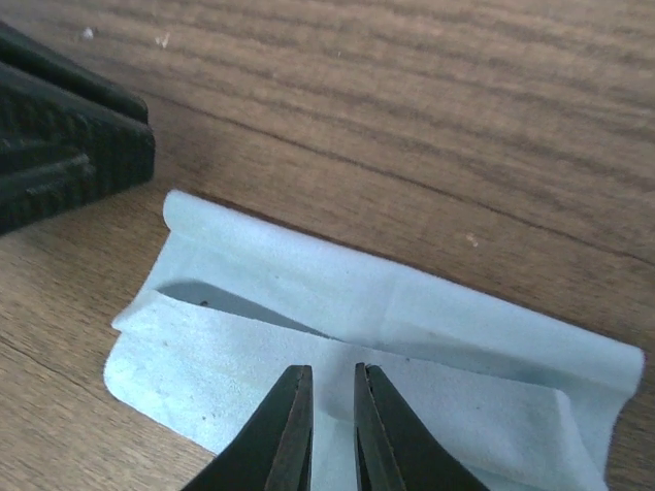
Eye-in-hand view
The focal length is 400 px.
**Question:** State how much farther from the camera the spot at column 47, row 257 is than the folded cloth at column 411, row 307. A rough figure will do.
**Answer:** 0.03 meters

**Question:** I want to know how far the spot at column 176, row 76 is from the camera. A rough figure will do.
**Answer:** 0.15 meters

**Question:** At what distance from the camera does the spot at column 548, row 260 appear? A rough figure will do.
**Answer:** 0.11 meters

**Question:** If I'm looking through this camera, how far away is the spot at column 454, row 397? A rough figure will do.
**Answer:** 0.10 meters

